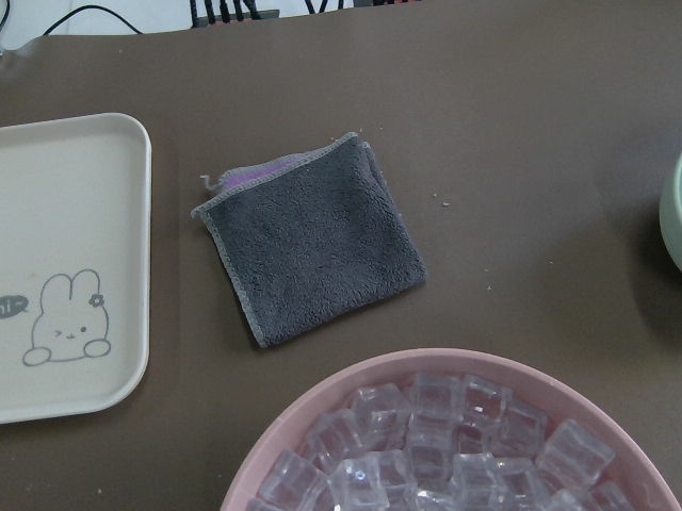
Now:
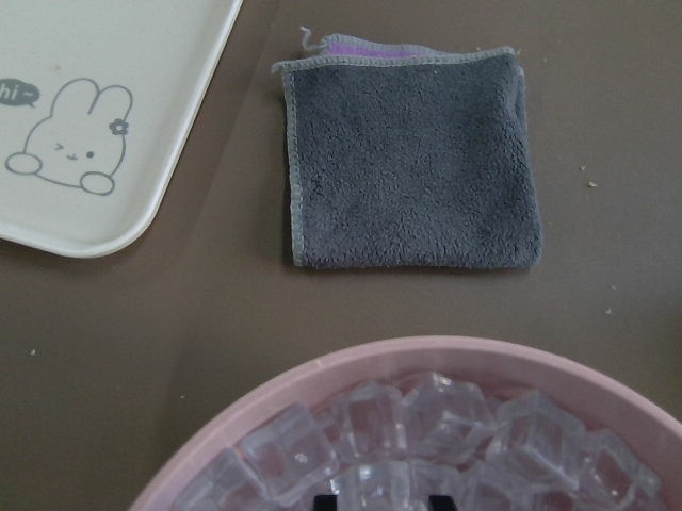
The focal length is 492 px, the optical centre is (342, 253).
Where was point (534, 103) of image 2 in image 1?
[384, 162]
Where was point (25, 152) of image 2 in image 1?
[34, 347]
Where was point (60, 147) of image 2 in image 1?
[59, 333]
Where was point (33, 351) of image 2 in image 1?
[99, 491]
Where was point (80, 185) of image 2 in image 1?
[85, 355]
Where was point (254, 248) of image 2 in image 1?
[228, 347]
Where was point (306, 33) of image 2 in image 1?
[206, 178]
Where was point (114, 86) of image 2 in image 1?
[81, 271]
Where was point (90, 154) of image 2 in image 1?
[83, 329]
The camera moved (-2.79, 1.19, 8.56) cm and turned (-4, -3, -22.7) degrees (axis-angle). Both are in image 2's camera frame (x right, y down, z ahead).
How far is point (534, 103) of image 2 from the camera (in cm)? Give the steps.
Same point in image 1: (384, 162)
Lens distortion: small
Without the rotation = (384, 162) rotated by (4, 3, 22.7) degrees = (450, 155)
Shift in x = 450 - 534 = -84 px
Pixels from centre = 450 - 342 = 108 px
Depth = (focal length * move right - pixels from centre * move ahead) / shift = (492 * (-2.79) - 108 * 8.56) / (-84) = (-1372.68 - 924.48) / (-84) = -2297.16 / (-84) = 27.3 cm
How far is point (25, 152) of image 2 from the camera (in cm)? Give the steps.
Same point in image 1: (34, 347)
Lens distortion: small
Without the rotation = (34, 347) rotated by (4, 3, 22.7) degrees = (64, 194)
Shift in y = 194 - 152 = 42 px
Pixels from centre = 194 - 253 = -59 px
Depth = (focal length * move down - pixels from centre * move ahead) / shift = (492 * 1.19 - (-59) * 8.56) / 42 = (585.48 - (-505.04)) / 42 = 1090.52 / 42 = 26.0 cm
